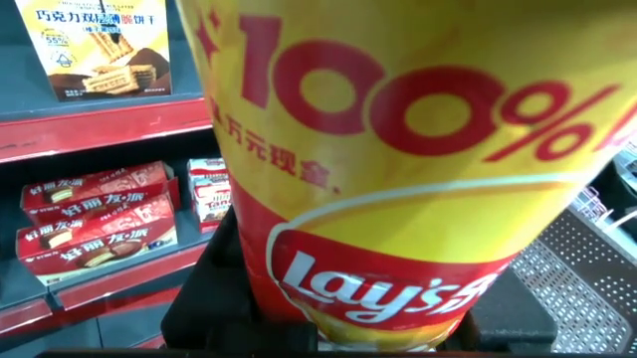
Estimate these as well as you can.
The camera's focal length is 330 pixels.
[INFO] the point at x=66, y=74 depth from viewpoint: 30.8 centimetres
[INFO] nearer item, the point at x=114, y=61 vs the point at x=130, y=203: the point at x=114, y=61
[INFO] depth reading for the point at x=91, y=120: 33.4 centimetres
